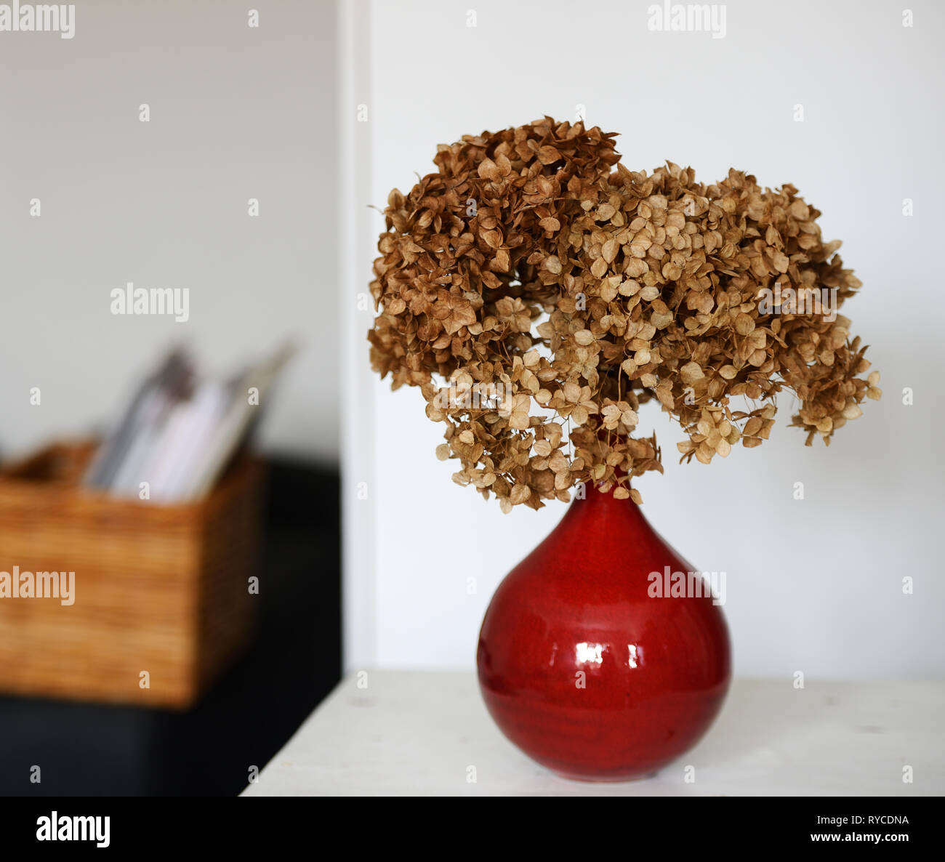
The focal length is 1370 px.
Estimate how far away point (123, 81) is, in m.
1.04
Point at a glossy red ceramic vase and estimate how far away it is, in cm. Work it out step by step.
Location: (602, 648)
Endpoints: (594, 490), (610, 779)
Size in pixels = √((610 - 594)² + (779 - 490)²) = 289 px
Physical size ≈ 16.5 cm
Depth = focal length × physical size / size in pixels = 1370 × 16.5 / 289 = 78.2 cm
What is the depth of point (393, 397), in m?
1.07
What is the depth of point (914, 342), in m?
1.01
